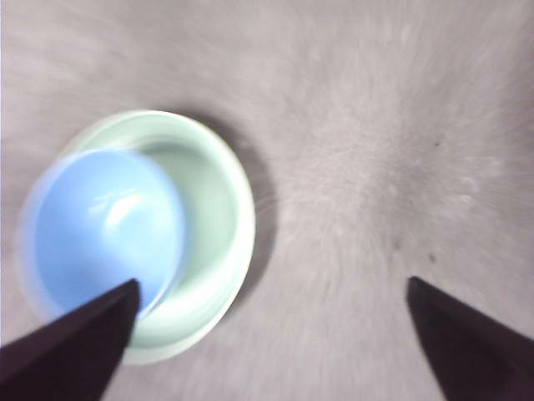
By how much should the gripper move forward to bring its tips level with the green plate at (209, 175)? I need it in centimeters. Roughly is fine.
That'd be 18 centimeters.

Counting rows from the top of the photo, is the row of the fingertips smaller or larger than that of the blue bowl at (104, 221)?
The row number is larger for the fingertips.

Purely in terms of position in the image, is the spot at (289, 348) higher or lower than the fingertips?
The spot at (289, 348) is lower in the image.

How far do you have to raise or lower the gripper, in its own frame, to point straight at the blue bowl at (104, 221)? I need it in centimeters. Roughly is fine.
Move 6 centimeters down.

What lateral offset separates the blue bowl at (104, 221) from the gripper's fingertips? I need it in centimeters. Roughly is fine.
Maybe 14 centimeters to the left.

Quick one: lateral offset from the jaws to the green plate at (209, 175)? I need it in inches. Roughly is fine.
About 2 inches to the left.

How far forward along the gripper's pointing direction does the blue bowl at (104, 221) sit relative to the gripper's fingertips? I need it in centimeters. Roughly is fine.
Close to 19 centimeters.

